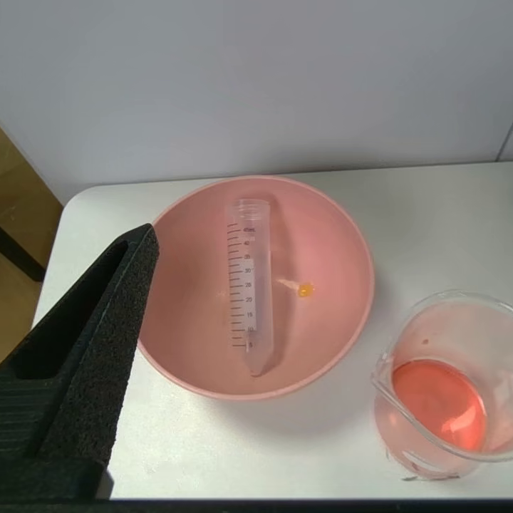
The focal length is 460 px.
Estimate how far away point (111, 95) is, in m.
0.33
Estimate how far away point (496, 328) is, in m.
0.24
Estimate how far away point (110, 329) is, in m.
0.09
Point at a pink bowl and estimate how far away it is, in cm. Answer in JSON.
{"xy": [321, 255], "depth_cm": 32.7}
